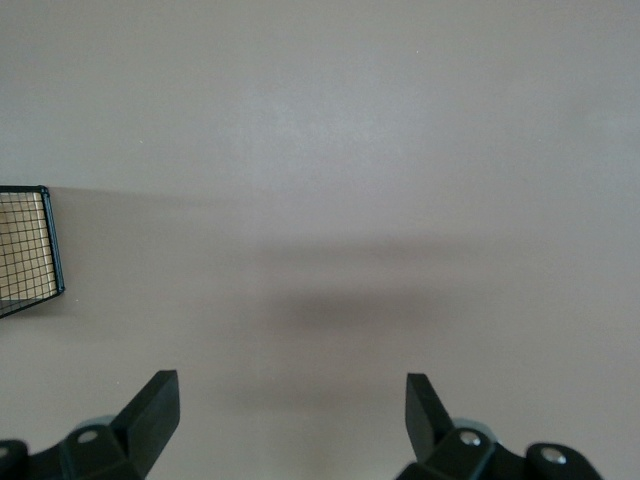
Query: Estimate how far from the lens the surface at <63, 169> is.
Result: 53.9 centimetres
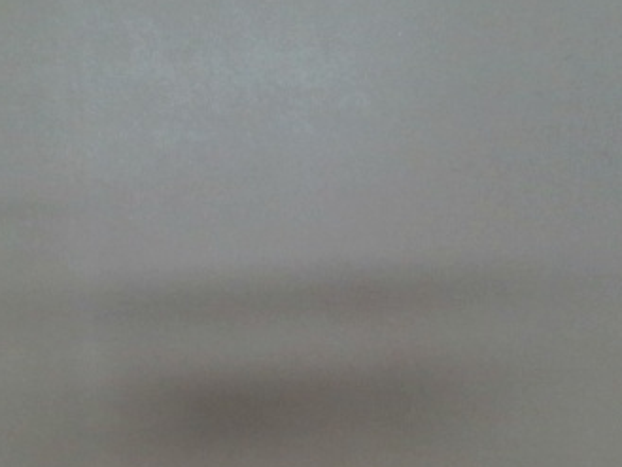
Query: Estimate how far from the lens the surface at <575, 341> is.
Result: 56.0 centimetres
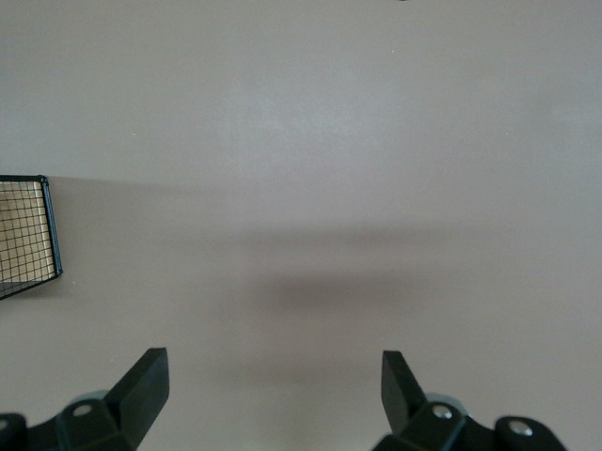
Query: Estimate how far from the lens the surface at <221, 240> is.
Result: 55.3 centimetres
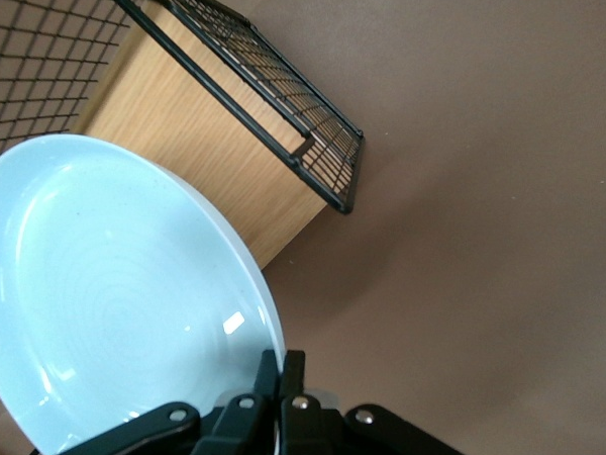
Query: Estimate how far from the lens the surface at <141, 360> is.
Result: 19.9 centimetres
